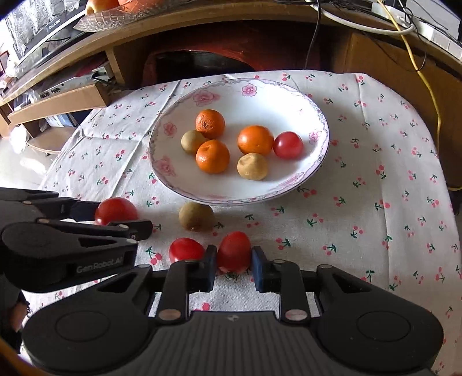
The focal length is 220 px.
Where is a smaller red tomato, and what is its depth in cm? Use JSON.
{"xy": [288, 146], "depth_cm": 19.0}
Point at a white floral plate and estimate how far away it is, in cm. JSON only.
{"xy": [246, 102], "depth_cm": 25.4}
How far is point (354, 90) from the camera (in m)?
0.239
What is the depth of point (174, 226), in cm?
19.6
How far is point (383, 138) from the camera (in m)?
0.214
